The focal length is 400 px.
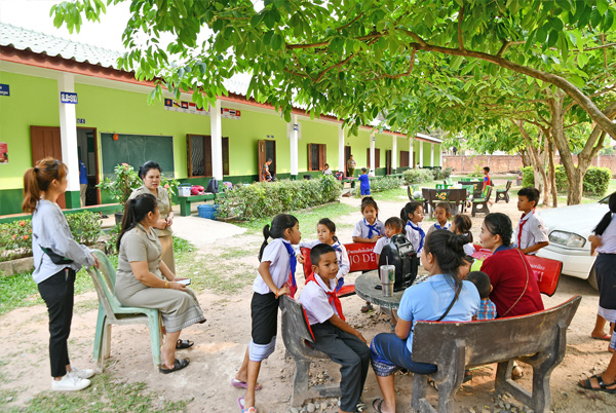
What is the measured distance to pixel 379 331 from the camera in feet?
13.6

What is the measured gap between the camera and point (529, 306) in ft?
9.18

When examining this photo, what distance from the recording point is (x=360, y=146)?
931 inches

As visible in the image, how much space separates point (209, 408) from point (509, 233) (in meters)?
2.52

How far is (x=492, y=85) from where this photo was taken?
241 inches

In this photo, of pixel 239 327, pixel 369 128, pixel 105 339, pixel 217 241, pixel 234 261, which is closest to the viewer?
pixel 105 339

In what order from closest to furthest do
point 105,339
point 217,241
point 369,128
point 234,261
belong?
point 105,339 → point 234,261 → point 217,241 → point 369,128

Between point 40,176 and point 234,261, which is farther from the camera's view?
point 234,261

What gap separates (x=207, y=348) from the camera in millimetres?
3799

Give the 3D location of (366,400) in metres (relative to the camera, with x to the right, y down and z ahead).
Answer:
(0.43, 1.42, 2.94)

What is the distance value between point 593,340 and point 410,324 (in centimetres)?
269

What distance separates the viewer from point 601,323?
12.8 ft

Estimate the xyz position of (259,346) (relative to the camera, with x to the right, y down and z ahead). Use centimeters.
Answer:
(-35, 99, 284)

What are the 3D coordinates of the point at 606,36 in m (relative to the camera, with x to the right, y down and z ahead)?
(4.30, -2.45, 5.77)

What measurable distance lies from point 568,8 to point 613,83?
255 inches

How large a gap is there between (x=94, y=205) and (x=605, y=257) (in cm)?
972

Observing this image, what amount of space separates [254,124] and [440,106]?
9.57 meters

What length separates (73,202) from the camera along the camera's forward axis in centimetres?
805

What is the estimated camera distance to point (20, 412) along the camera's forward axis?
2793 millimetres

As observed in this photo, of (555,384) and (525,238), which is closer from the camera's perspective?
(555,384)

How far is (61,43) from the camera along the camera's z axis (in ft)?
30.3

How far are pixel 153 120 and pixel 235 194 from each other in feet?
10.5

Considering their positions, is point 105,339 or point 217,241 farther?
point 217,241
